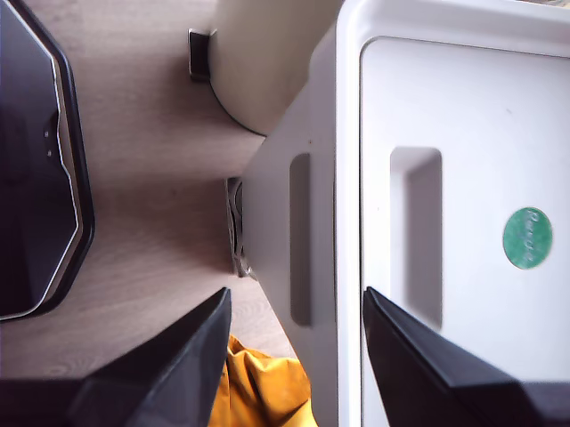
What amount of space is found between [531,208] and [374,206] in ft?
0.342

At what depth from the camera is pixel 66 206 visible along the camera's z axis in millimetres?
697

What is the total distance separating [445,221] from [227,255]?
2.160 feet

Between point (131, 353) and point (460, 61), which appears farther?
point (460, 61)

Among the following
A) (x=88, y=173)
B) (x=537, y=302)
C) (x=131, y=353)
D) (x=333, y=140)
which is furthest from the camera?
(x=88, y=173)

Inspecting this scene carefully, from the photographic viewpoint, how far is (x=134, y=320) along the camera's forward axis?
790mm

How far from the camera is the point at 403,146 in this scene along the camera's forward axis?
0.213 metres

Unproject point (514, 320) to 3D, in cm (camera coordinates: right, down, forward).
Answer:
(12.9, 6.2, 23.6)

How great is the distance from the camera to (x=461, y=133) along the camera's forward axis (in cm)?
22.4

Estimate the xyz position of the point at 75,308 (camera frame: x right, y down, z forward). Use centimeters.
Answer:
(-39.9, 17.7, 75.7)

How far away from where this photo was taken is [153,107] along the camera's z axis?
0.787m

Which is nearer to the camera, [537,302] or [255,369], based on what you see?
[537,302]

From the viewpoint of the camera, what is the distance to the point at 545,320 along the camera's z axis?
24.3 centimetres

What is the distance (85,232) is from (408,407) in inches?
29.92

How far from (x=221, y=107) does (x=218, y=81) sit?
8.1cm

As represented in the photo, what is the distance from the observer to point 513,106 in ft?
0.770

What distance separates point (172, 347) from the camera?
9.1 cm
